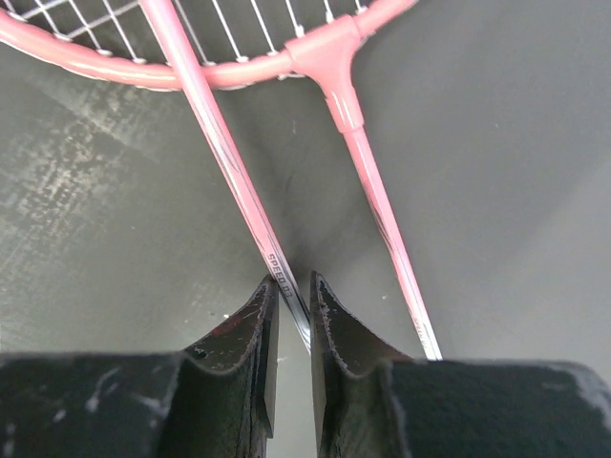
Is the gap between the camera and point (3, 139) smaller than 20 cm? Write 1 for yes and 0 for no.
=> 1
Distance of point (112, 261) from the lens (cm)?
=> 13.5 cm.
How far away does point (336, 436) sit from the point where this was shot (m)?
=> 0.064 m.
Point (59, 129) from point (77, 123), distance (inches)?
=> 0.2 in.
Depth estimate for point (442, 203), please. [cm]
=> 15.0 cm.
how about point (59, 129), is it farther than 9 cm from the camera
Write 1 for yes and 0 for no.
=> 1
